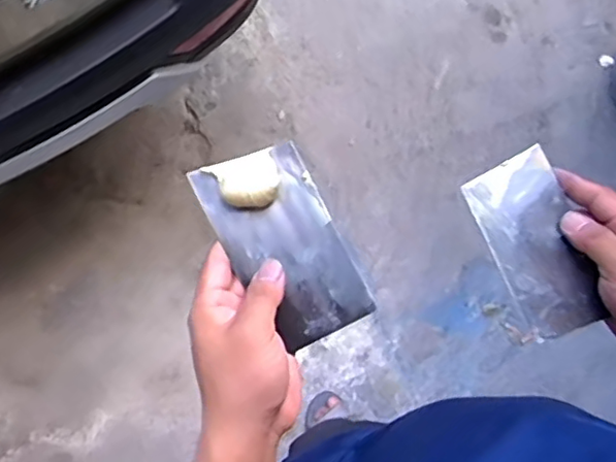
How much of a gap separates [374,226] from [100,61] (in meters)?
0.840

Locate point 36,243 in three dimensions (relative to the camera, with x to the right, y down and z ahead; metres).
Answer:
(-0.640, 0.030, 1.494)

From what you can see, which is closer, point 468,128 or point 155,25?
point 155,25

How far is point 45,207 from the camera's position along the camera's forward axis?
59.31 inches

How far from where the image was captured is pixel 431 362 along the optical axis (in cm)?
148.0

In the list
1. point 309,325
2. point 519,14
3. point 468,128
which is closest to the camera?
point 309,325

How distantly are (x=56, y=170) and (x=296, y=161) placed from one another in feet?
4.037

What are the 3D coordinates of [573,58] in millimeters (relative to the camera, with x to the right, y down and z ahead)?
(709, -463, 1756)

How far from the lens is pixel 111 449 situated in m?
1.406

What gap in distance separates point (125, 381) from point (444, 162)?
92.8 centimetres

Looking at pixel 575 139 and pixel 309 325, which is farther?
pixel 575 139

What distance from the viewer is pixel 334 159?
1638 mm

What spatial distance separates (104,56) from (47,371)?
856mm

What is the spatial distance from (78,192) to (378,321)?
777 mm

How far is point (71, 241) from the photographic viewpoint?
1524mm

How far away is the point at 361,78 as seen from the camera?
166.9 centimetres

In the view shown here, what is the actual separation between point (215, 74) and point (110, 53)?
2.489 feet

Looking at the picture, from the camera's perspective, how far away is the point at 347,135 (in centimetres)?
162.7

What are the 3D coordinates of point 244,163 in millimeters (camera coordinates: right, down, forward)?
(-42, -44, 422)

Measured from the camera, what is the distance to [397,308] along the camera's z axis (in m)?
1.535

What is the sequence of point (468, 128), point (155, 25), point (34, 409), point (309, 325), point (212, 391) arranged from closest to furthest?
point (212, 391), point (309, 325), point (155, 25), point (34, 409), point (468, 128)

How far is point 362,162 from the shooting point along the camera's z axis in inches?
63.51

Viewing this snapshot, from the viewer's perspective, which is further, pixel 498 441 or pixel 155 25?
pixel 155 25
